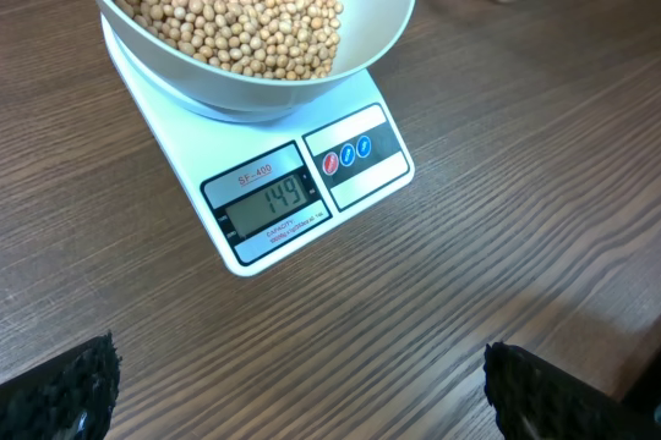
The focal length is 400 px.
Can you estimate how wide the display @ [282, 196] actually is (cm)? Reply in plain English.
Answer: To fit around the display @ [282, 196], the fingers should spread 2.0 cm.
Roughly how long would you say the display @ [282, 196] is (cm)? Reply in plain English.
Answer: The object referred to as the display @ [282, 196] is roughly 5.0 cm long.
